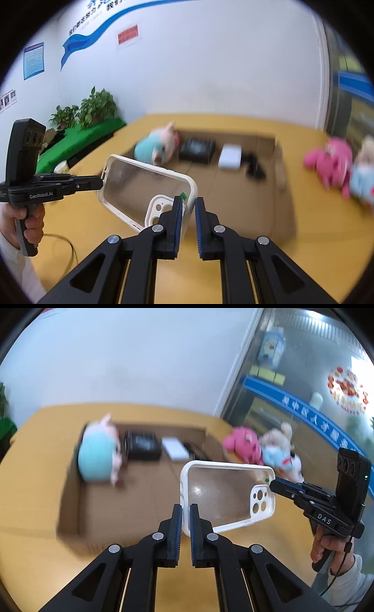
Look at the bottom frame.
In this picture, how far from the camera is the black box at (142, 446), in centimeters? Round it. 38
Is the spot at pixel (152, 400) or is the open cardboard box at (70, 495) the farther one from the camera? spot at pixel (152, 400)
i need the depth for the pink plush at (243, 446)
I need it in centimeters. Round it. 59
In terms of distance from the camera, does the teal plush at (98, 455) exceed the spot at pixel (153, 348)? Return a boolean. false
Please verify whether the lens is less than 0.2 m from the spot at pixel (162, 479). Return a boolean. false
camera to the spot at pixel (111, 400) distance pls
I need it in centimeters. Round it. 71
